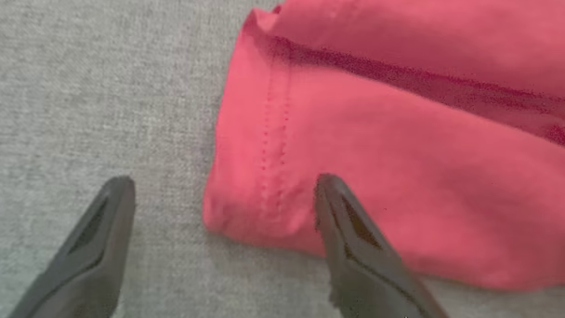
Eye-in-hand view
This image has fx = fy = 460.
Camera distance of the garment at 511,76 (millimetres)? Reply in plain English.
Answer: Roughly 136 millimeters from the viewpoint.
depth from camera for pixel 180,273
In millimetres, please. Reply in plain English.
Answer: Estimated at 104 millimeters.
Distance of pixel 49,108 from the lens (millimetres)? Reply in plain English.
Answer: Roughly 112 millimeters.
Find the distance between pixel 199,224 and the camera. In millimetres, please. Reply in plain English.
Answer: About 111 millimeters.
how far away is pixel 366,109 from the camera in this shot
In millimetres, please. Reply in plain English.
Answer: Somewhere near 125 millimeters.
